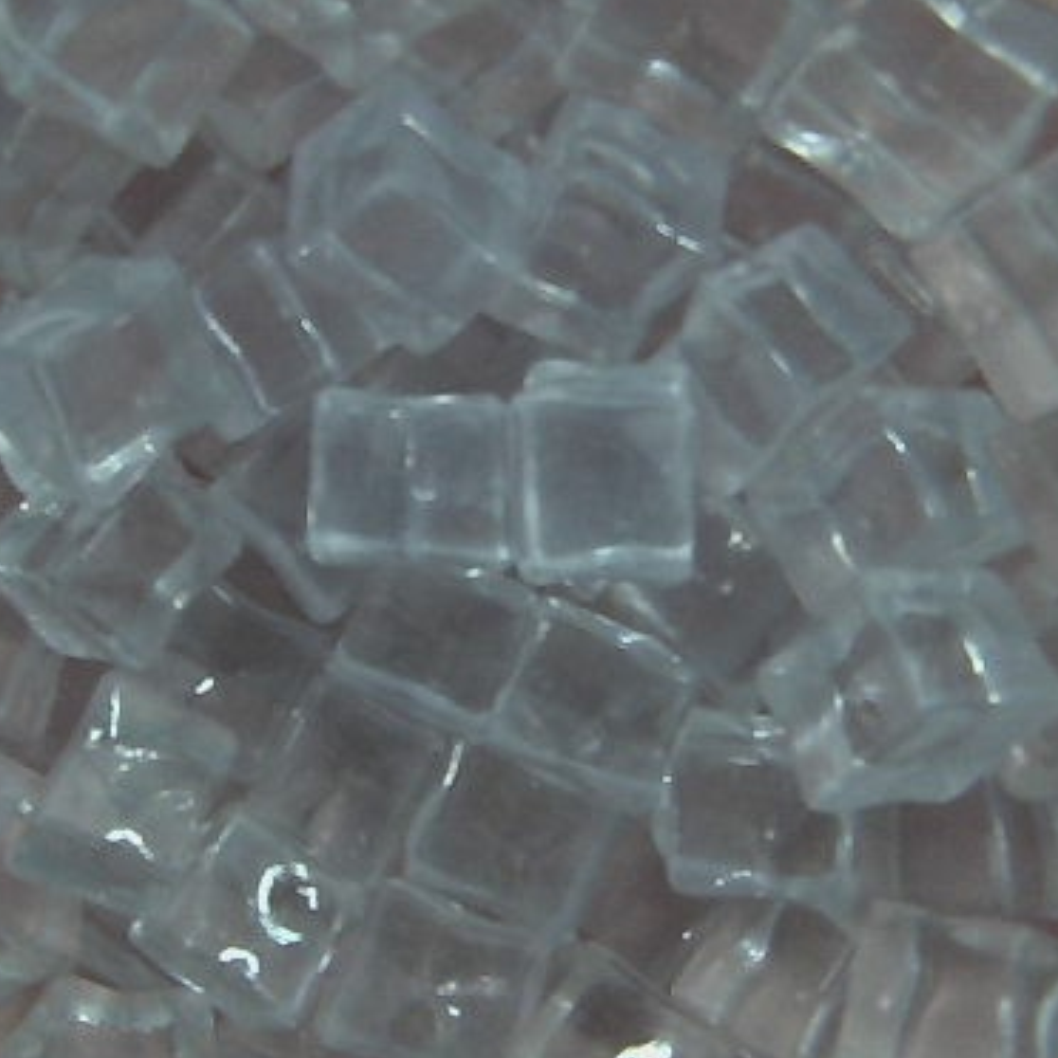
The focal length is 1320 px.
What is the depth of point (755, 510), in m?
0.17
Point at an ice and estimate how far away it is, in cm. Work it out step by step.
Position in the image: (922, 98)
Edges: (841, 17), (1022, 159)
Size in the image = sqrt((1022 - 841)^2 + (159 - 17)^2) = 230 px
True size: about 2.7 cm
Depth = focal length * true size / size in the image = 1320 * 2.7 / 230 = 15.5 cm
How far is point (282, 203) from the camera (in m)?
0.17
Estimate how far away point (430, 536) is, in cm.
17.3
